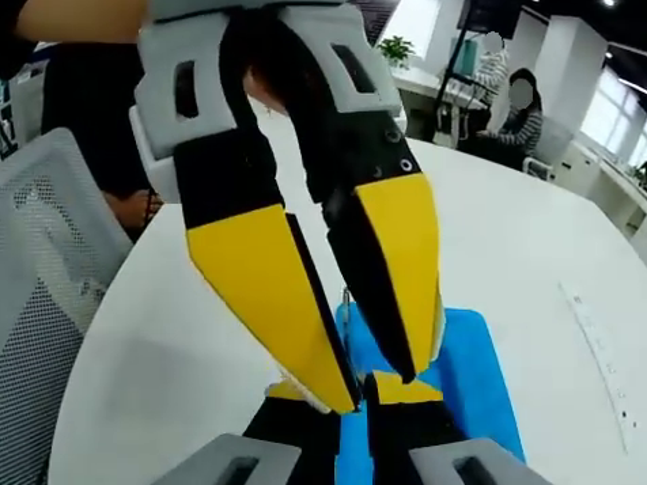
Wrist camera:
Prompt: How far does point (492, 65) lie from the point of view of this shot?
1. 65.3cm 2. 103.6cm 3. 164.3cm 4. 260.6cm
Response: 3.

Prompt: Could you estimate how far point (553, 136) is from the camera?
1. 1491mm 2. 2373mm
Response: 1.

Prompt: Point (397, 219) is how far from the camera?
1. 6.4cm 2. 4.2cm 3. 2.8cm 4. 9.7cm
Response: 1.

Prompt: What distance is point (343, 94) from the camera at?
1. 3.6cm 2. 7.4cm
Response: 2.

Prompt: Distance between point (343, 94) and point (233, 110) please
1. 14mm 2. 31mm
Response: 2.

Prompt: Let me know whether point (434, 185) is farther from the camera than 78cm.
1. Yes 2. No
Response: 2.

